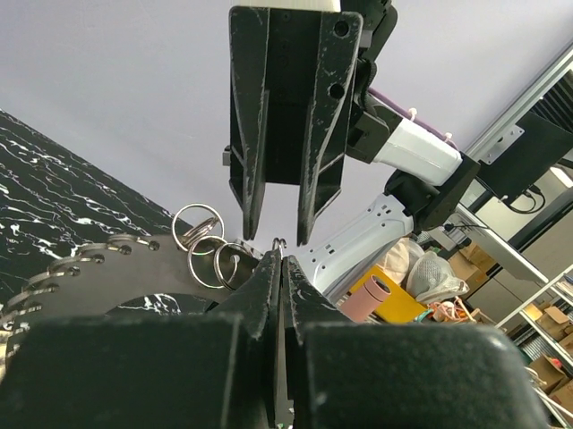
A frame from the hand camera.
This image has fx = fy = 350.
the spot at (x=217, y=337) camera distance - 3.4 cm
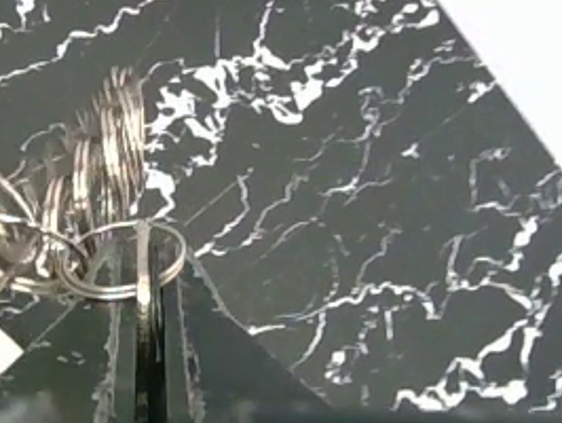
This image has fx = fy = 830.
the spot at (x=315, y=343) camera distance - 45.9 cm
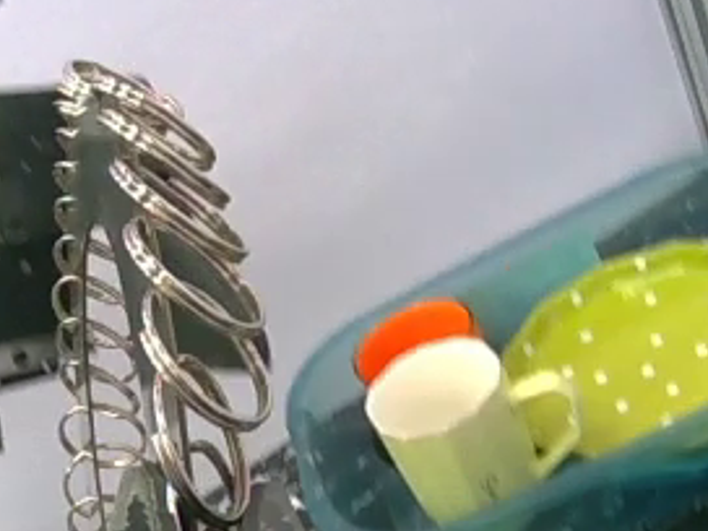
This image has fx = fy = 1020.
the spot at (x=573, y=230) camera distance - 75.6 cm
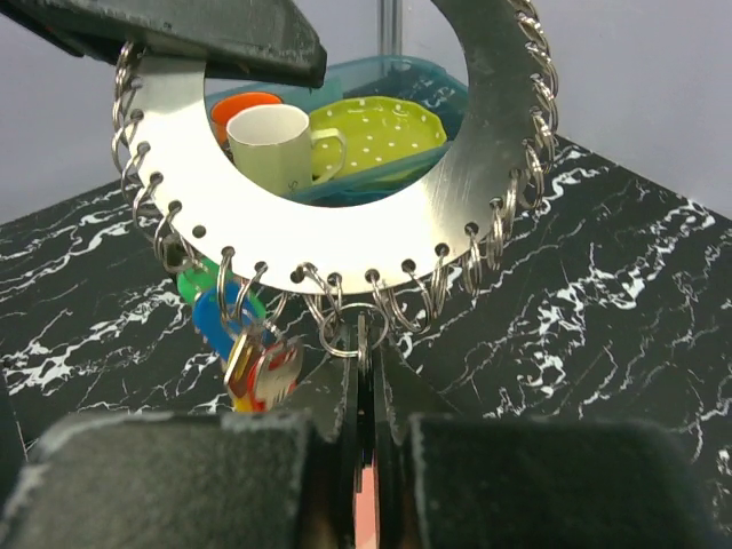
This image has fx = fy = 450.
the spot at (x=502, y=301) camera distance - 43.8 cm
